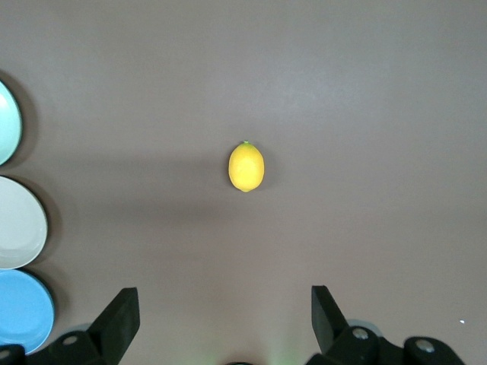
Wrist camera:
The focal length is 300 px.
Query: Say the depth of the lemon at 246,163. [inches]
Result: Around 19.5 inches
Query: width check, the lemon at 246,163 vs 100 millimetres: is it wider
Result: Nope
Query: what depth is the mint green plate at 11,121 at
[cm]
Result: Around 53.6 centimetres
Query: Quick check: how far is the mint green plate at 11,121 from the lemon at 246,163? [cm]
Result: Around 44.2 centimetres
